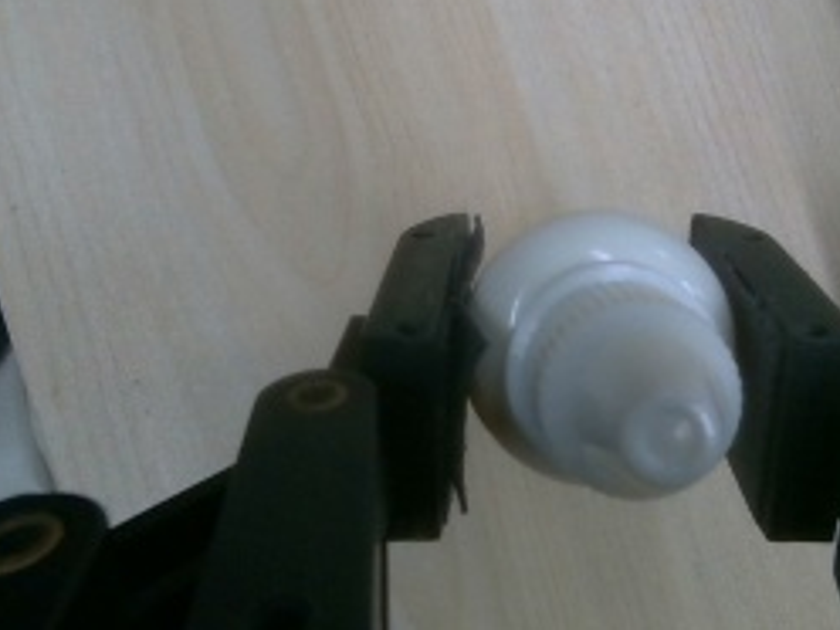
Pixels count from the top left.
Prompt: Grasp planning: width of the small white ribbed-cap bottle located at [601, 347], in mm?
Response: 27 mm

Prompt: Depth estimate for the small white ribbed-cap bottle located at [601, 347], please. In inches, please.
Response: 2.9 in

